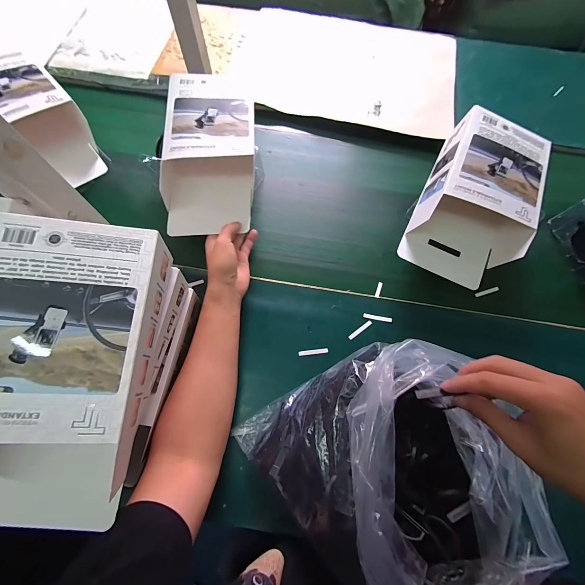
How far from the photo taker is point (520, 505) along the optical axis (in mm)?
317

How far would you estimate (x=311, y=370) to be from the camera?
0.426 metres

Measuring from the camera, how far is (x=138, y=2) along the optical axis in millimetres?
730

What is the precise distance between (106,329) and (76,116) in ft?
1.413

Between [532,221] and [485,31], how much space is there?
1.395 meters

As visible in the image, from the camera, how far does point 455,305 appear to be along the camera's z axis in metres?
0.508

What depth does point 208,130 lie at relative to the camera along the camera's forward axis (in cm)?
42.0

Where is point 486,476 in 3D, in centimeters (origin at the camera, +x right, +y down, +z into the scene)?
(21.1, 20.1, 30.7)

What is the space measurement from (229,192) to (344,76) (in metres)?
0.472

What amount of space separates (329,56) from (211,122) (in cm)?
45.6

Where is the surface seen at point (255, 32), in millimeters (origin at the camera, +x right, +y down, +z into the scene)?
(-92, -645, 700)

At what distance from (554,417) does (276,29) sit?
0.929m

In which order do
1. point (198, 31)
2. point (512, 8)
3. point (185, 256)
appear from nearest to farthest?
point (198, 31) < point (185, 256) < point (512, 8)

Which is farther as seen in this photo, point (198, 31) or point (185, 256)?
point (185, 256)

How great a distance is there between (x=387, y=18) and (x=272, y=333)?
1392mm

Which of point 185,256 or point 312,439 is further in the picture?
point 185,256

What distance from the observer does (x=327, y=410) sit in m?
0.339

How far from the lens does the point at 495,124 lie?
1.410 ft

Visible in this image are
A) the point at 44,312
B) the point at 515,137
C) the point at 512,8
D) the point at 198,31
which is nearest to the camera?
the point at 44,312

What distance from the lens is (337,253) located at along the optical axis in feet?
1.658

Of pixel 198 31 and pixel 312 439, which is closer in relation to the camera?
pixel 312 439

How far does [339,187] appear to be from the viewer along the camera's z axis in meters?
0.565

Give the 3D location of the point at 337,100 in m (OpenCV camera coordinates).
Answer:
(0.098, -0.419, 0.617)
